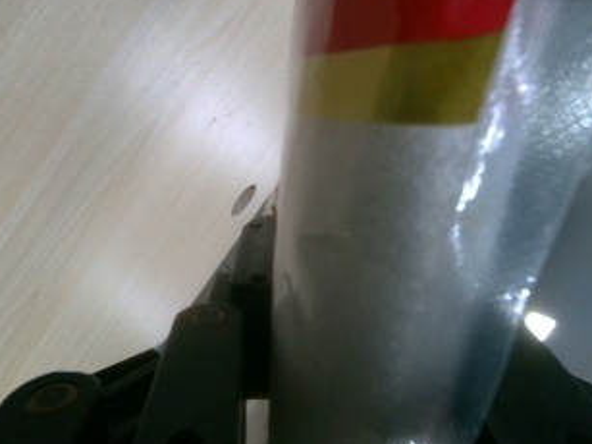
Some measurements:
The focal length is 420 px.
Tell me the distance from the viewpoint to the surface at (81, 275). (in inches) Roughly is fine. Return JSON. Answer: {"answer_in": 11}
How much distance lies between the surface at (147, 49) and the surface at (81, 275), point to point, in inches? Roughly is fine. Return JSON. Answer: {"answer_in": 6}
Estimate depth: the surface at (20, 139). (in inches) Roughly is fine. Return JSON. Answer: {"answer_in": 8}
